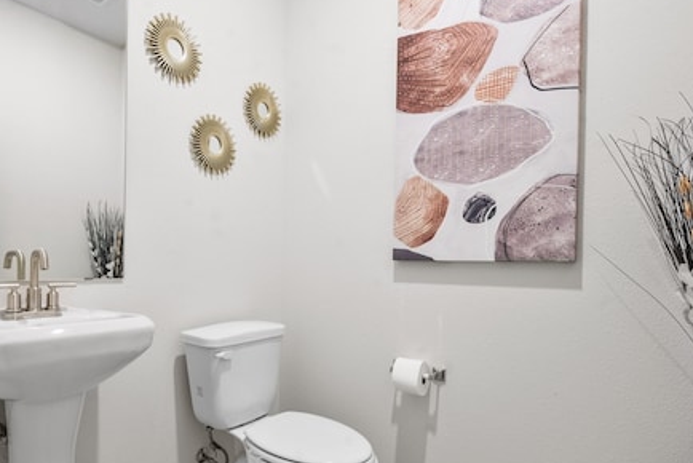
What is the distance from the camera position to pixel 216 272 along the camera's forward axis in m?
1.71

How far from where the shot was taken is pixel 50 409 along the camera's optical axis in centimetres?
95

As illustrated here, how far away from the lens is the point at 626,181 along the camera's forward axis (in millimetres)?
1372

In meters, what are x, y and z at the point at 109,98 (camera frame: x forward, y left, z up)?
(1.38, 0.79, 0.44)

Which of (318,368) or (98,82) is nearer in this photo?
(98,82)

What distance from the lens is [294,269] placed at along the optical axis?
202cm

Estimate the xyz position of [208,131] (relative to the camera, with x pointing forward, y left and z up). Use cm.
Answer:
(170, 56, 39)

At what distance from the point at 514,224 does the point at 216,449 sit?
1.41 m

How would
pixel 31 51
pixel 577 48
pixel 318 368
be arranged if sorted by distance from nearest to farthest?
pixel 31 51 < pixel 577 48 < pixel 318 368

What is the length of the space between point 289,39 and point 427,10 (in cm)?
69

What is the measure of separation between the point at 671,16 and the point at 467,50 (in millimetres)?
526

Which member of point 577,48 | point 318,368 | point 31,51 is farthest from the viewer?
point 318,368

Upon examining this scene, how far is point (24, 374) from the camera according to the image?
0.80 m

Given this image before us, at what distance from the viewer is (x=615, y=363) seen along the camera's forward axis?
4.42 ft

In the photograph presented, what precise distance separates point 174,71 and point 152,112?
0.64 ft

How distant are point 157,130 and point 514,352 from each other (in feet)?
4.72

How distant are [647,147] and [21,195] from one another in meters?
1.78

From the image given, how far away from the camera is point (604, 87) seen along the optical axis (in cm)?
143

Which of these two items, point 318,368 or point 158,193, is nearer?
point 158,193

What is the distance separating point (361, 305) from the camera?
1804mm

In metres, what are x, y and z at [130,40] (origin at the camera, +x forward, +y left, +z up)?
(1.44, 0.74, 0.65)

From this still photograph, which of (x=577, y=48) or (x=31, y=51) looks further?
(x=577, y=48)

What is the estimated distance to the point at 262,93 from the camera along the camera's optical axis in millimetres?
1960
